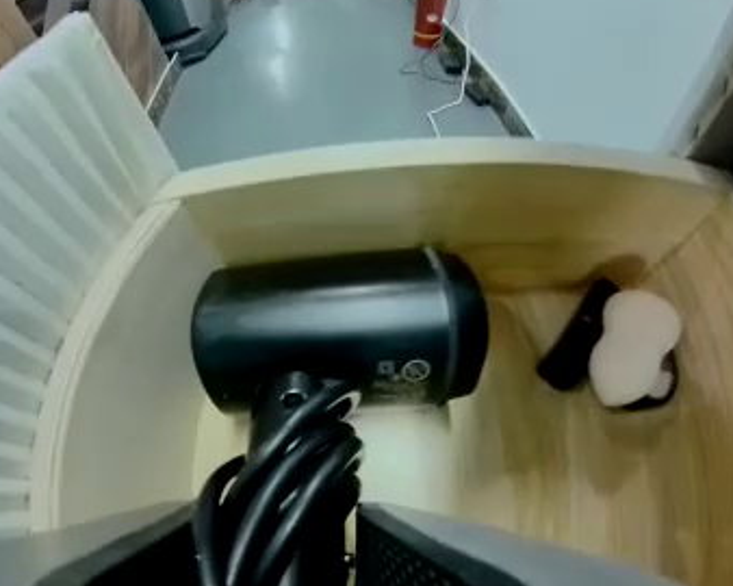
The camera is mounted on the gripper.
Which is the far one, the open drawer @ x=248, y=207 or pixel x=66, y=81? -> the open drawer @ x=248, y=207
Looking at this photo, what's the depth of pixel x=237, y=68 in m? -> roughly 1.375 m
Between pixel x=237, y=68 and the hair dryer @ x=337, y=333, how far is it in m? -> roughly 1.769 m
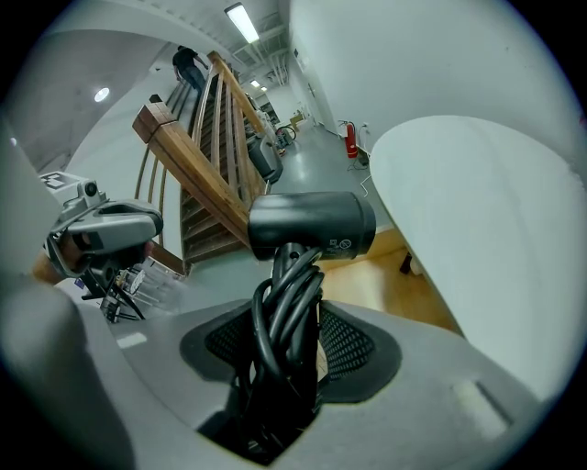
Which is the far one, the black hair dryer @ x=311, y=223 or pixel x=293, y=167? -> pixel x=293, y=167
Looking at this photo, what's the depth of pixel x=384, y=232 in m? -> roughly 0.240 m
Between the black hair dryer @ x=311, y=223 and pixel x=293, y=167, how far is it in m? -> roughly 2.226 m
